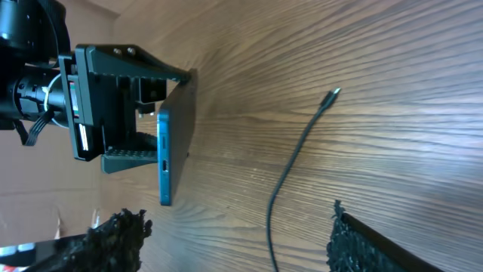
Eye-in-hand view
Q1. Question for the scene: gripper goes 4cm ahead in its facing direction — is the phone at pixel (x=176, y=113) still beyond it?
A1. Yes.

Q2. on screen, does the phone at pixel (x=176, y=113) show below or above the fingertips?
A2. Above.

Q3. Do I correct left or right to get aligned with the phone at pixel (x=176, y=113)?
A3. left

